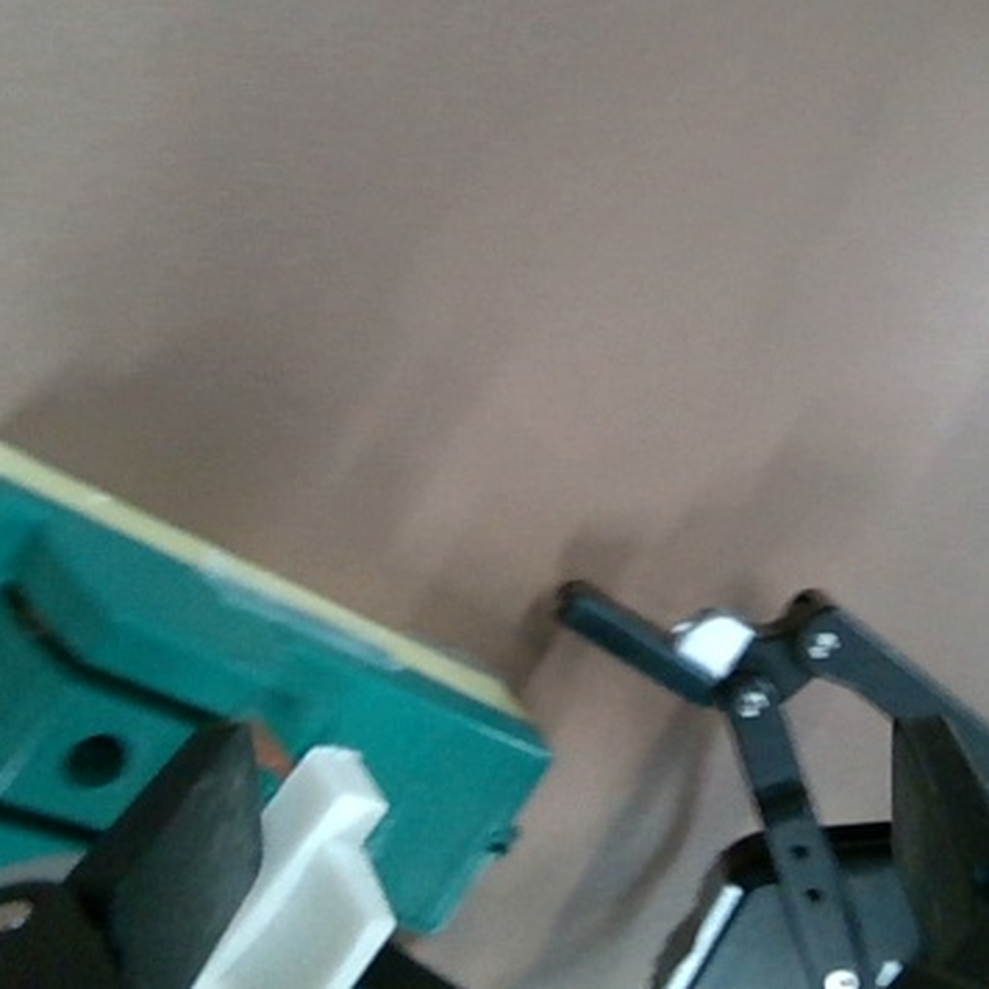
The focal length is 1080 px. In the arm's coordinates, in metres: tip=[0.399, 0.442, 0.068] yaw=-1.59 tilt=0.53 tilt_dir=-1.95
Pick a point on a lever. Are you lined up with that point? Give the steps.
Lever: pixel (309, 873)
Where the gripper would land: (423, 544)
Offset right in the picture ~ -0.042 m
Offset up in the picture ~ -0.002 m
Picture right, in the arm's axes = (cos(yaw), sin(yaw)) = (cos(-1.59), sin(-1.59)) = (-0.019, -1.000)
Picture up, in the arm's axes = (-sin(yaw), cos(yaw)) = (1.000, -0.019)
Move = offset right * picture right + offset up * picture up = -0.042 * (-0.019, -1.000) + (-0.002) * (1.000, -0.019) = (-0.001, 0.042) m
New position = tip + move = (0.399, 0.442) + (-0.001, 0.042) = (0.398, 0.484) m
Distance to move = sqrt((-0.001)**2 + 0.042**2) = 0.042 m
Lined up (within 0.02 m)? 0.042 >= 0.02, so no
